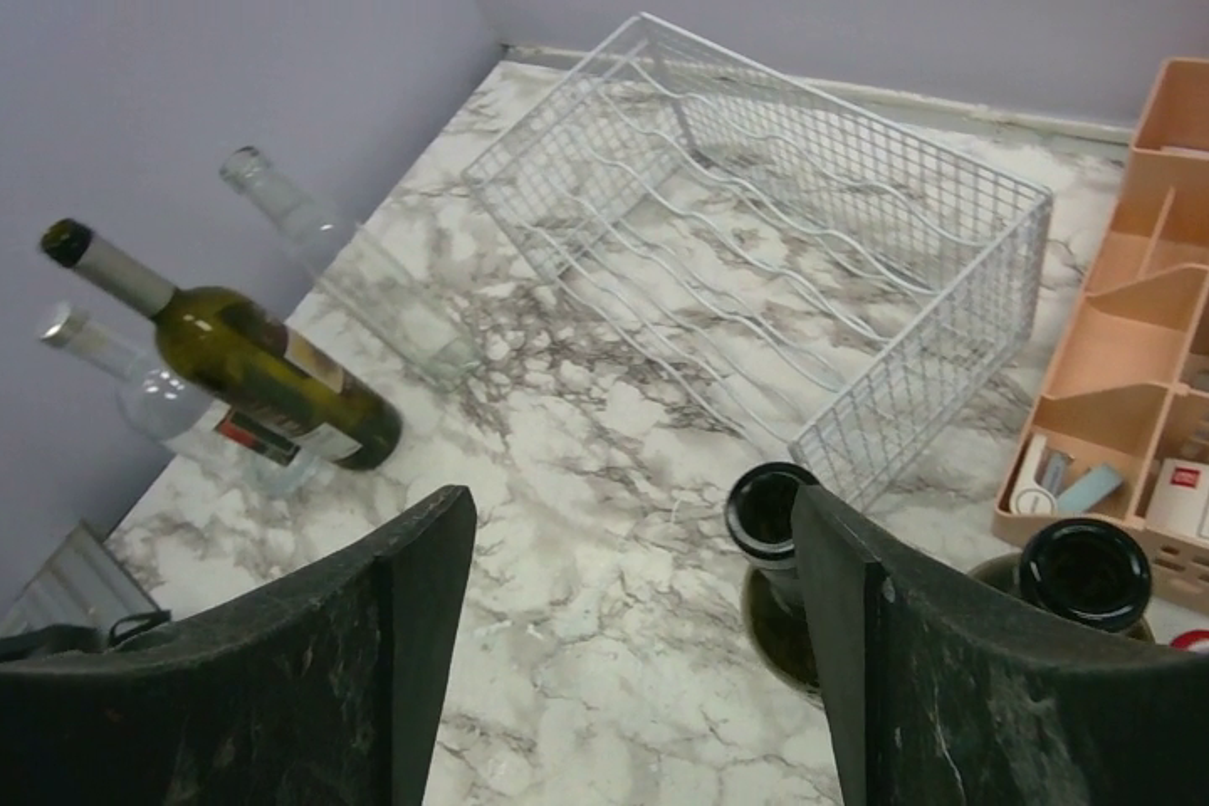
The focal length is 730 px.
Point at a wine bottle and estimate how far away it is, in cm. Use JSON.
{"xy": [170, 412], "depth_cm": 57.1}
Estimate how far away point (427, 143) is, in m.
0.918
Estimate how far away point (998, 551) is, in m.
0.453
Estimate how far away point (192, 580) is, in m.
0.668
